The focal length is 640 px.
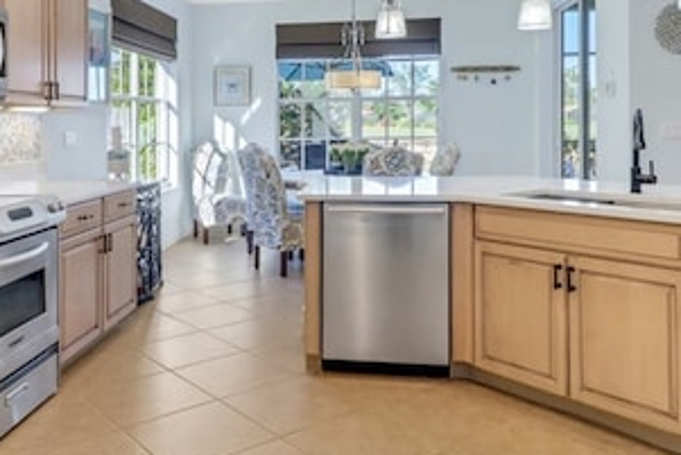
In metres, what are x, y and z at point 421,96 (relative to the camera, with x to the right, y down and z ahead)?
(0.87, -1.45, 6.98)

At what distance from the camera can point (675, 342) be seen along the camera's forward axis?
249cm

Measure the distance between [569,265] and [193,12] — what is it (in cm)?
549

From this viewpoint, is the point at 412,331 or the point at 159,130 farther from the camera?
the point at 159,130

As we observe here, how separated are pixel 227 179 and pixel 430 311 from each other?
420 cm

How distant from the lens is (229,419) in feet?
8.97

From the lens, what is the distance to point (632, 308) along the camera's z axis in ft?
8.47

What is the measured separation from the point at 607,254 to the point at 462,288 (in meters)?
0.70

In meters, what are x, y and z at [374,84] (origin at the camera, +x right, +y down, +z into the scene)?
(0.30, -1.33, 5.87)

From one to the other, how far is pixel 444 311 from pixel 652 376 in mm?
893

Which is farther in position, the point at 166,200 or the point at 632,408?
the point at 166,200

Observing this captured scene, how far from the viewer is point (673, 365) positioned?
251 centimetres

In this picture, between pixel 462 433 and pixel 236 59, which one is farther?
pixel 236 59

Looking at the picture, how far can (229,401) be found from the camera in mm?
2899

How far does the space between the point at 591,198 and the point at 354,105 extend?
432 cm

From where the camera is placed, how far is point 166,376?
3141mm

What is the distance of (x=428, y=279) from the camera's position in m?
3.12

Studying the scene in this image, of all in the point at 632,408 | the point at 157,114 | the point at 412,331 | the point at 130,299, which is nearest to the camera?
the point at 632,408

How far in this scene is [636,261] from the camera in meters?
2.55

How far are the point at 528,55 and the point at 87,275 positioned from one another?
5.09 meters

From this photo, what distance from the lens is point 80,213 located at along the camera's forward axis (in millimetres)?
3165

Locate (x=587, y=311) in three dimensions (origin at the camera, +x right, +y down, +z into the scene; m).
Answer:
(0.97, 0.32, 2.71)

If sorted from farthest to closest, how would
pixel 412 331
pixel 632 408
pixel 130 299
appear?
1. pixel 130 299
2. pixel 412 331
3. pixel 632 408
